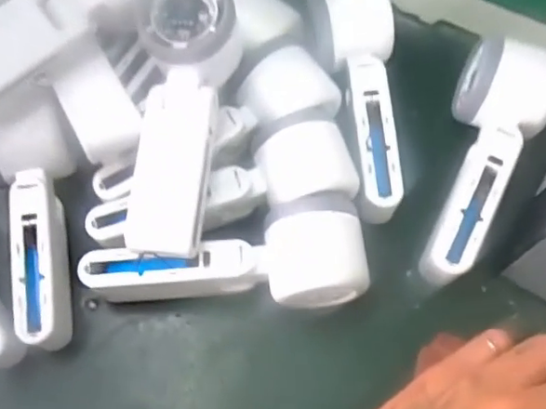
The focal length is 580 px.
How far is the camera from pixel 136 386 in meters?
0.35

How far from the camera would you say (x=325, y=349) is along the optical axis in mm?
366

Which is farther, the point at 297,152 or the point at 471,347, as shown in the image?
the point at 297,152

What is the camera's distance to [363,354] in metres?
0.36

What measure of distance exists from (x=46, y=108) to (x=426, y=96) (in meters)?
0.26

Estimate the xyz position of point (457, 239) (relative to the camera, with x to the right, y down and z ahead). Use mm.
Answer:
(107, 21, 344)

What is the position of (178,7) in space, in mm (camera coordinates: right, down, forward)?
(-55, -114, 341)

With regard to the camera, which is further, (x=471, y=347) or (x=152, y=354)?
(x=152, y=354)

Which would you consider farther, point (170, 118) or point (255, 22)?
point (255, 22)

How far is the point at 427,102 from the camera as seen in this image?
42.6 cm

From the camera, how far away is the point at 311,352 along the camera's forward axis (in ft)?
1.20

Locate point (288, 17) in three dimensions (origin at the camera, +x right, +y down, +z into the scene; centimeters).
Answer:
(1.0, -12.7, 40.3)

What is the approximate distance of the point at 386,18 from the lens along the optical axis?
0.40 m

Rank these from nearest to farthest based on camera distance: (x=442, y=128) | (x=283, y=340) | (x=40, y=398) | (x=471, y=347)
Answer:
(x=471, y=347), (x=40, y=398), (x=283, y=340), (x=442, y=128)

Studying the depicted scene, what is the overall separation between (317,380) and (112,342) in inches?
5.19

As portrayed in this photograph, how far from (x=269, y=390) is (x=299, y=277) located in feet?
0.26

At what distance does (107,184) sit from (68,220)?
4.7cm

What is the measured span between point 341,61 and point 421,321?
0.583 feet

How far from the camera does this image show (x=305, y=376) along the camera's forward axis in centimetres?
36.2

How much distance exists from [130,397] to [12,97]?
0.20 metres

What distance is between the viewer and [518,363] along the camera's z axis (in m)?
0.27

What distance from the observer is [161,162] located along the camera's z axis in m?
0.33

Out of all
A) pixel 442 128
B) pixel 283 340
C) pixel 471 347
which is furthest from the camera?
pixel 442 128
